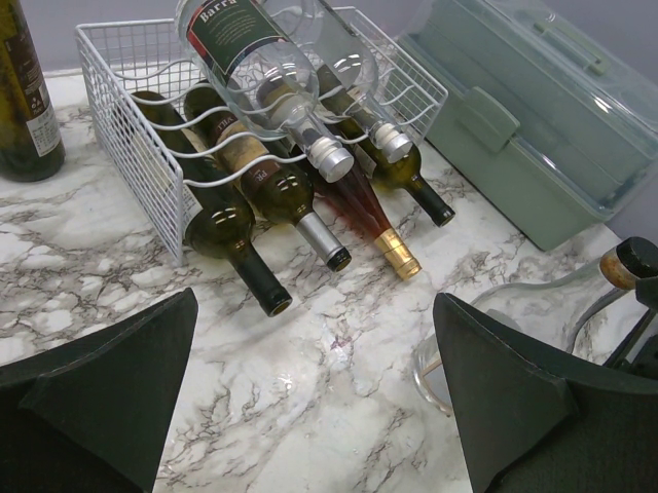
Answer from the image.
Approach-axis distance from fingertips to the black-necked bottle at (220,220), please. I need it in inches. Format: JSON
Answer:
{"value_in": 7.7}
would 5.3 inches of forward travel leave the gripper short of the gold cap
Format: JSON
Answer:
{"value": true}
Where is the gold cap left-right relative to the gripper fingers, and how far, in inches? Format: JSON Count right as positive.
Answer:
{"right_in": 3.1}
Relative to the TCP, is the black-necked bottle at (220,220) off to the right? Format: JSON
Answer:
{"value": false}
